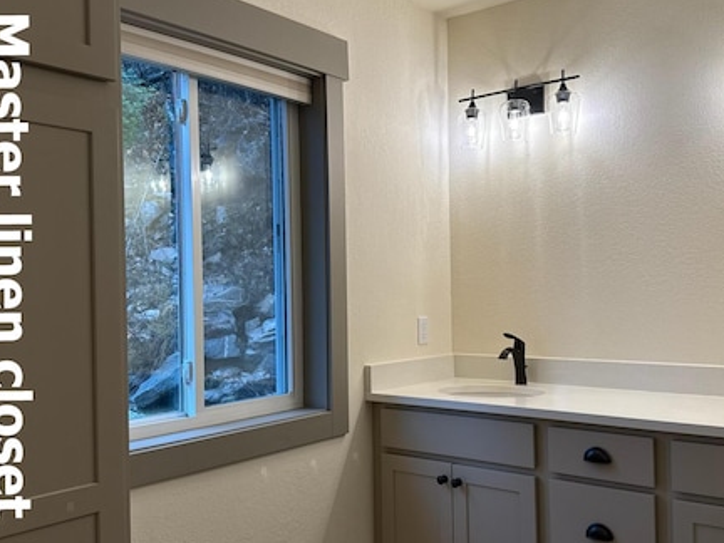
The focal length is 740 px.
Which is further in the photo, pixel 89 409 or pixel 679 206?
pixel 679 206

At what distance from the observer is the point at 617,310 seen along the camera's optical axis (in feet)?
8.91

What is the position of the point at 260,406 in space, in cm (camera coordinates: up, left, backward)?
(-46, 34, -254)

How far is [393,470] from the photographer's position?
2726 millimetres

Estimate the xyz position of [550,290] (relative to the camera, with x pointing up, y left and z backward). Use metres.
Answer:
(-0.08, -0.75, -2.89)

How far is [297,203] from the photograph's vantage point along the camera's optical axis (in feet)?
8.83

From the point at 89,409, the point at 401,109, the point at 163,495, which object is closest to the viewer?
the point at 89,409

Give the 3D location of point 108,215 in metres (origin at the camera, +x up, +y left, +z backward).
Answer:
(0.11, 0.49, -1.46)

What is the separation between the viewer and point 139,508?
2044 mm

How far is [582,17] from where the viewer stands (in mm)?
2837

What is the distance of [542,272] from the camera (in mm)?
2921

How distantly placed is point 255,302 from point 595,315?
1282mm

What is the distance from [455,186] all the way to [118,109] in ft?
6.28

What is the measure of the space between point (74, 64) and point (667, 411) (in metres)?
1.84

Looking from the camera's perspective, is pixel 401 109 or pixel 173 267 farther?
pixel 401 109

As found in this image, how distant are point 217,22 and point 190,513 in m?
1.46

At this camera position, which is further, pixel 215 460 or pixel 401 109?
pixel 401 109

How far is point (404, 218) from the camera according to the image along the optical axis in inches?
117

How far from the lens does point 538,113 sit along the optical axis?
116 inches

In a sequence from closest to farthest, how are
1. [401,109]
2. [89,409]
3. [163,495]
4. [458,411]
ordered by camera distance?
[89,409]
[163,495]
[458,411]
[401,109]

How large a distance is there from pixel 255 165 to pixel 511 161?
1078 mm

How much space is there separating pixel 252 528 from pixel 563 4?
89.0 inches

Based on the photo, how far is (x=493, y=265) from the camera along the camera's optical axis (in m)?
3.07
